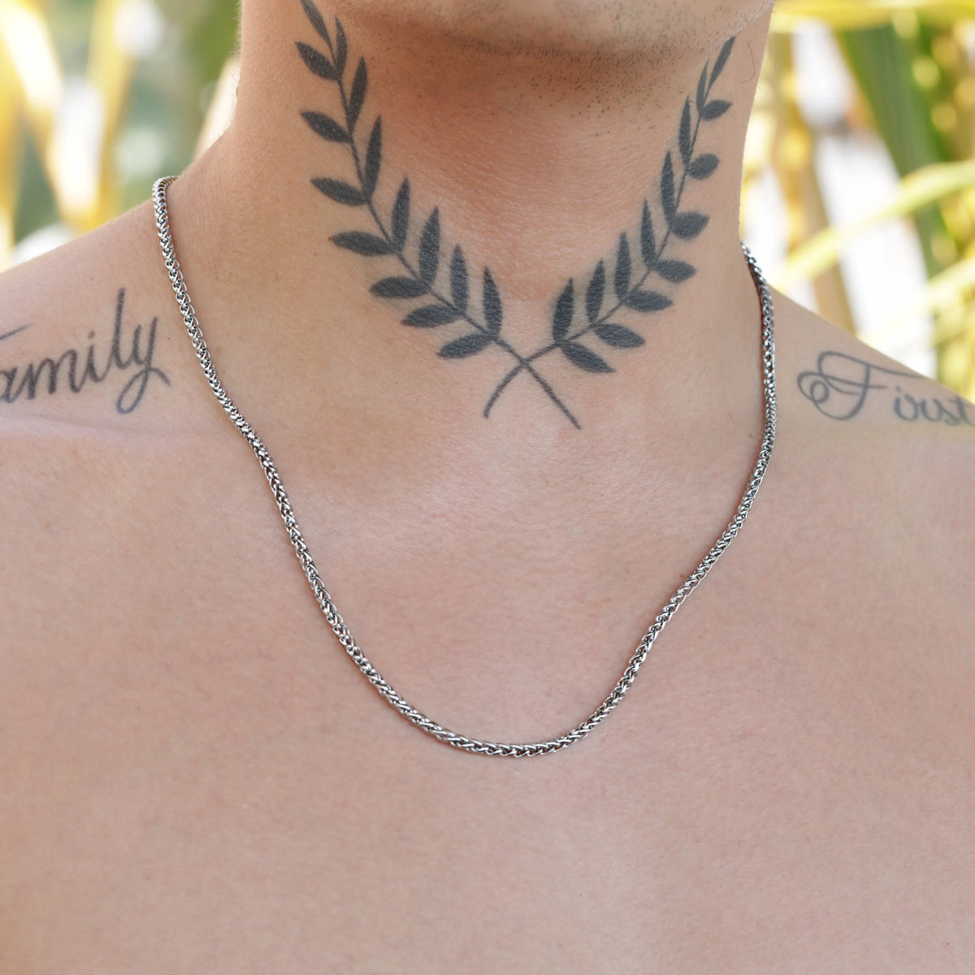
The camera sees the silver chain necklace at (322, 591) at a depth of 422 mm.
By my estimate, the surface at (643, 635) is 435 mm from the camera.
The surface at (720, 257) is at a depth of 463 mm.
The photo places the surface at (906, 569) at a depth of 465 mm.
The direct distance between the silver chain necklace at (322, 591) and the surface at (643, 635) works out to 80 mm.
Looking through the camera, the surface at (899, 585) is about 461 mm away.
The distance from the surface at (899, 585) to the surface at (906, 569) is 6 mm.
